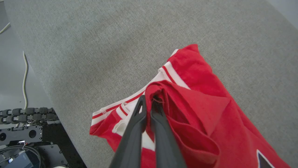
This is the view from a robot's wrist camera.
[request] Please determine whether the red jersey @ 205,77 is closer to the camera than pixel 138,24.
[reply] Yes.
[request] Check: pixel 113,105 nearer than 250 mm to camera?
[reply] Yes.
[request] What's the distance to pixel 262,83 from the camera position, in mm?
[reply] 159 mm.
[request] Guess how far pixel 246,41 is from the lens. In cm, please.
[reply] 17.6 cm.
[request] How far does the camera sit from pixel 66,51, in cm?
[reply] 17.7 cm.
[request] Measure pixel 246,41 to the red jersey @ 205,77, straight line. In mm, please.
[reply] 101 mm.
